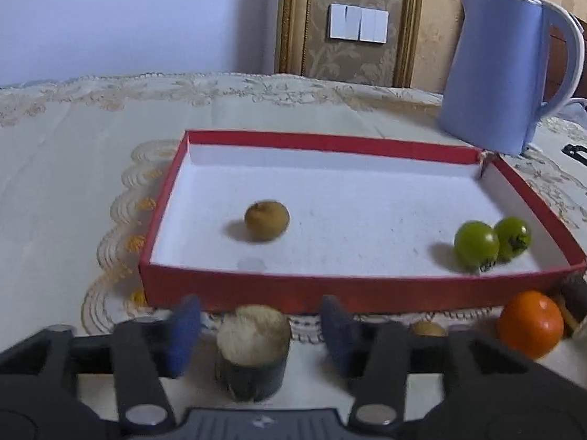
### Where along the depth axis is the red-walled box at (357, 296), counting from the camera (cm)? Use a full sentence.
The estimated depth of the red-walled box at (357, 296) from the camera is 20.4 centimetres.

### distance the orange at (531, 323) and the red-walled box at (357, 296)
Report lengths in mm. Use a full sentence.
distance from the orange at (531, 323) to the red-walled box at (357, 296) is roughly 104 millimetres

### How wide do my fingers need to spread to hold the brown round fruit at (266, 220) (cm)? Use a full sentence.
From the image, the width of the brown round fruit at (266, 220) is estimated at 3.0 centimetres.

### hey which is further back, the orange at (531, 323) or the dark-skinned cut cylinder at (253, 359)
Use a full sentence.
For the orange at (531, 323) versus the dark-skinned cut cylinder at (253, 359), the deeper object is the orange.

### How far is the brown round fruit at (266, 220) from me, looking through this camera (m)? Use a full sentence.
The camera sees the brown round fruit at (266, 220) at a depth of 0.254 metres.

